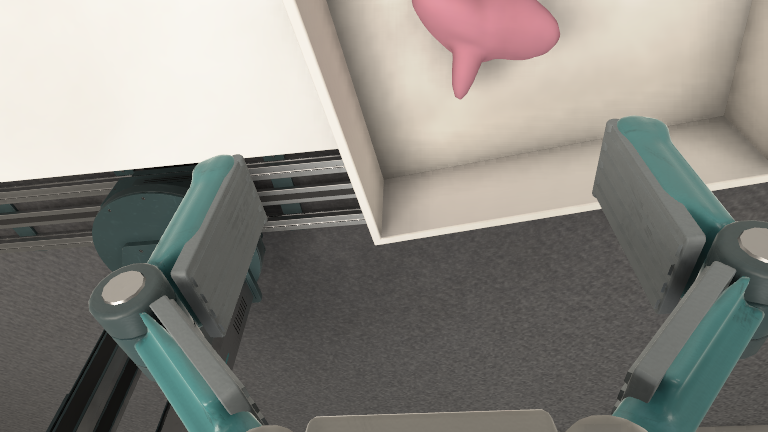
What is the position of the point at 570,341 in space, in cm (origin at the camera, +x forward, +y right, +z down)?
(190.8, 74.5, 50.1)

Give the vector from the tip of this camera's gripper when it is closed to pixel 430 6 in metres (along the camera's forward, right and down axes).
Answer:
(0.167, 0.019, -0.120)

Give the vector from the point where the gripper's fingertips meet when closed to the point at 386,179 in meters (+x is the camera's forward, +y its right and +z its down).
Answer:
(0.333, -0.008, -0.023)

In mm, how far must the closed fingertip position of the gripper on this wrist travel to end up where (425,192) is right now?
305

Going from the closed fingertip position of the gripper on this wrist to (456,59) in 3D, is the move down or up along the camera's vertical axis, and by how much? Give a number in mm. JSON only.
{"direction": "up", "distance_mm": 96}

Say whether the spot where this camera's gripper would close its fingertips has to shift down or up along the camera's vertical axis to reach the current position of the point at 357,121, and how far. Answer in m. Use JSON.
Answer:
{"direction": "up", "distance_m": 0.065}

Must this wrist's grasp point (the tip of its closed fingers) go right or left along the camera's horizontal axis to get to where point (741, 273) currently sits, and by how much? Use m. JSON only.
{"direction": "right", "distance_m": 0.052}

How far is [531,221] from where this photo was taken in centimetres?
148.1

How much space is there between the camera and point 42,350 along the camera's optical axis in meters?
2.05

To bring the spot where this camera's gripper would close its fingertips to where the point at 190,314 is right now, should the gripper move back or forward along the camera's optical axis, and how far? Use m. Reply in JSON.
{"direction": "back", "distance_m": 0.021}

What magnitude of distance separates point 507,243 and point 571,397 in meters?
1.10

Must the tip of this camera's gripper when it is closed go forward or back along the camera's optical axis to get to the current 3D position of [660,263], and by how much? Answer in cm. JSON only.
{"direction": "back", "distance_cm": 3.5}

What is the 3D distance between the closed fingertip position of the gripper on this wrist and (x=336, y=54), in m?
0.25

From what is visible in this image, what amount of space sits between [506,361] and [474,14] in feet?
6.32

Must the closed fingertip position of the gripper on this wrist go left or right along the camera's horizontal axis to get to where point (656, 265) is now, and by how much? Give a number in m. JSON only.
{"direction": "right", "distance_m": 0.048}

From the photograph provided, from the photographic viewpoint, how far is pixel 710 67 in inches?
15.21

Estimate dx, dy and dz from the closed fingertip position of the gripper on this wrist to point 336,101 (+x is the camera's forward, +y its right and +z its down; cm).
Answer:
(20.0, -4.4, -6.8)

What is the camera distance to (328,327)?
188.5cm

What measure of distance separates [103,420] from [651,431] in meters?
1.26

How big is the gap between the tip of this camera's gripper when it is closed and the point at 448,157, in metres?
0.32
